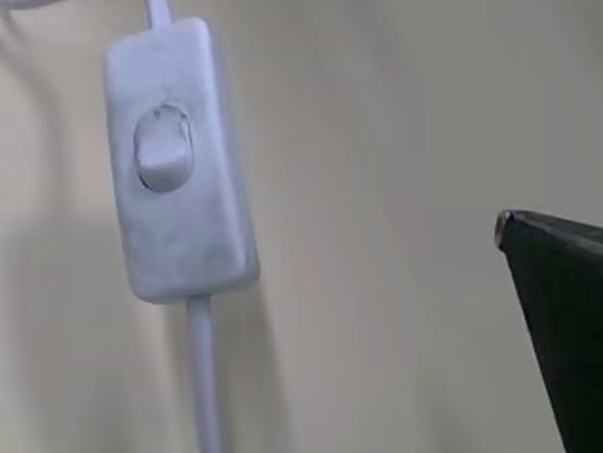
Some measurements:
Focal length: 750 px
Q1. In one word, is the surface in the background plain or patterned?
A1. Plain

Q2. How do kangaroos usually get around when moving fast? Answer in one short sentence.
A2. They hop on their strong back legs.

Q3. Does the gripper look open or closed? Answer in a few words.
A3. Can't tell; only one finger shows

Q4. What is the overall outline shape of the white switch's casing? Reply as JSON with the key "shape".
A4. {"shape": "rounded rectangle"}

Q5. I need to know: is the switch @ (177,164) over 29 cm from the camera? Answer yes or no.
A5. no

